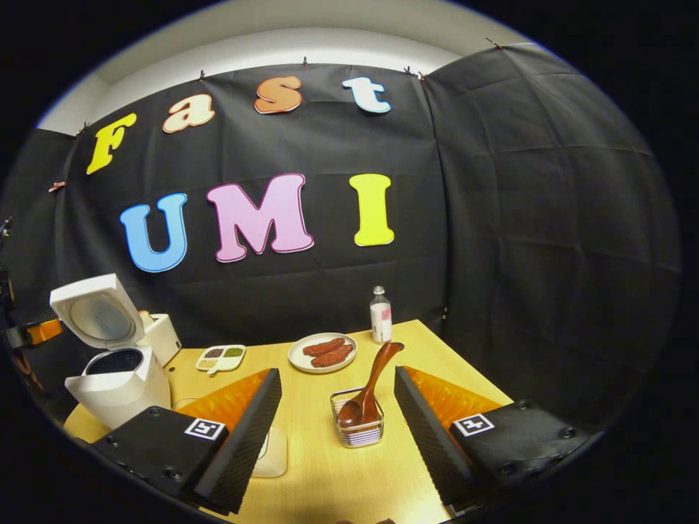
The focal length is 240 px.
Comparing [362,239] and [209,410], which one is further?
[362,239]

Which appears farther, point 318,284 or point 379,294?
point 318,284

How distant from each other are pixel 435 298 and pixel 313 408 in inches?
30.27

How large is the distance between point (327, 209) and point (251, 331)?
0.581 m

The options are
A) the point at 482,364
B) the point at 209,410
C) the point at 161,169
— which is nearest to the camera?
the point at 209,410

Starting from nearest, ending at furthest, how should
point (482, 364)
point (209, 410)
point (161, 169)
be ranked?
point (209, 410)
point (161, 169)
point (482, 364)

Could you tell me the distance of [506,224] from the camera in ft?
2.338

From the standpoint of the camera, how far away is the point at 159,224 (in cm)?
63.1

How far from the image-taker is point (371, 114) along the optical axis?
0.804 m

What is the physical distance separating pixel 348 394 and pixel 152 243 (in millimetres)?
852

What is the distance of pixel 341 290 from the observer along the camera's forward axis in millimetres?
856

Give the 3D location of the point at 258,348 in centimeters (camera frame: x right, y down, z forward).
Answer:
(-29.8, 32.5, 67.6)

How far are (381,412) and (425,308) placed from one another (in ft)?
2.465

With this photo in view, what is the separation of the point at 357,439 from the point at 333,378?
0.261 m

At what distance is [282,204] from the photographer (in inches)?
29.87

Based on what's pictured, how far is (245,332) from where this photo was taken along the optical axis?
777 mm

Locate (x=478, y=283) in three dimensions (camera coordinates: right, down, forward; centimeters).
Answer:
(53.1, 9.6, 85.4)

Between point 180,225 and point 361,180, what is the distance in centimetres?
69.6

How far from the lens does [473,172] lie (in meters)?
0.791

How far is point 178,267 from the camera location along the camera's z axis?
676 mm

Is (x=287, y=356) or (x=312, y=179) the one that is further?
(x=312, y=179)

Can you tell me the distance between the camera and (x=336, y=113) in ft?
2.506

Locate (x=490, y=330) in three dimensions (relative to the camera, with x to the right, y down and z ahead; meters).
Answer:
(0.586, 0.311, 0.797)
